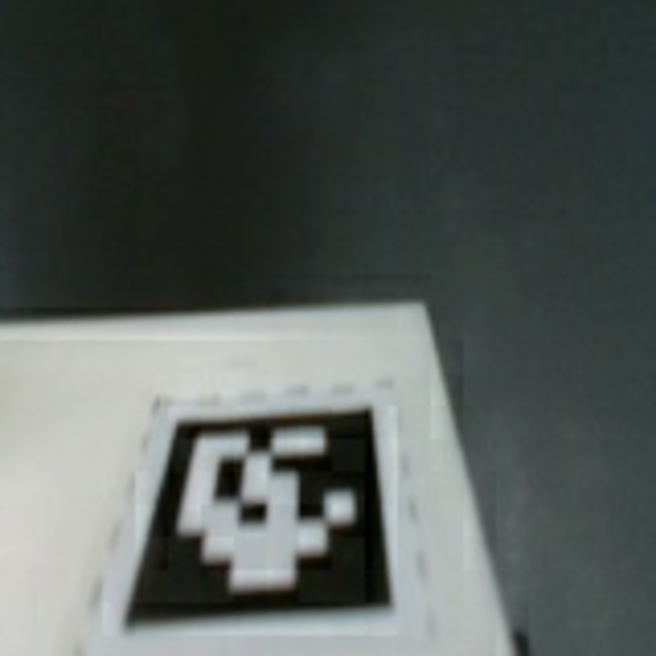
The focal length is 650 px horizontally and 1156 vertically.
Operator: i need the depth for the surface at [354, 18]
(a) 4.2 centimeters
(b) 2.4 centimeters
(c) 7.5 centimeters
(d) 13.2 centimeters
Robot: (d) 13.2 centimeters
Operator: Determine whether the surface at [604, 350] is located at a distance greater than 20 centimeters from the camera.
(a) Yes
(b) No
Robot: (b) No
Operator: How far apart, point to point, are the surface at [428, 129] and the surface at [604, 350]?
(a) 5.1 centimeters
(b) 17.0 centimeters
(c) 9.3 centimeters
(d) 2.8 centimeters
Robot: (a) 5.1 centimeters
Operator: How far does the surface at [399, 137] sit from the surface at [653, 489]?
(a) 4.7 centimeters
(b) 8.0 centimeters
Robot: (b) 8.0 centimeters
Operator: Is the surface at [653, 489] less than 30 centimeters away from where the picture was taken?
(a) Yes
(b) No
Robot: (a) Yes
